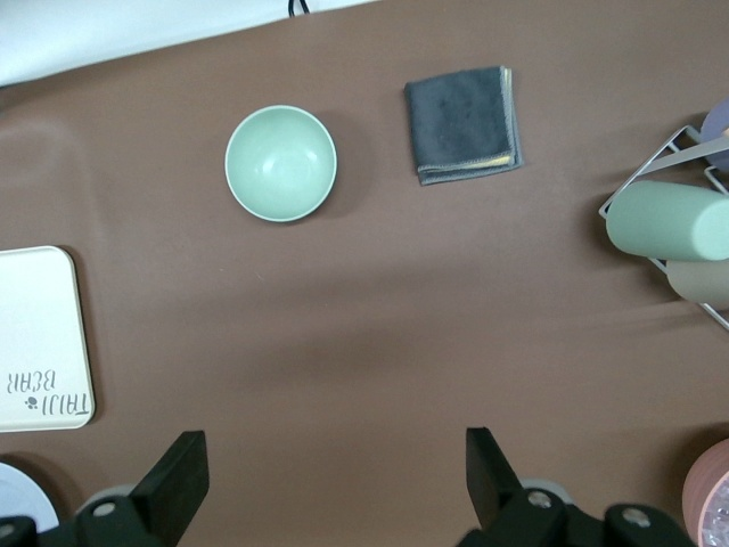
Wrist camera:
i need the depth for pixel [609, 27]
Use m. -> 0.503 m
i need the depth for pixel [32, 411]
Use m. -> 0.648 m
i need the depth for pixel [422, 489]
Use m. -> 0.579 m
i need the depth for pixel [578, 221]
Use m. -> 0.525 m
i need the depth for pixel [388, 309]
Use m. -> 0.566 m
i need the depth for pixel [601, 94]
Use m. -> 0.510 m
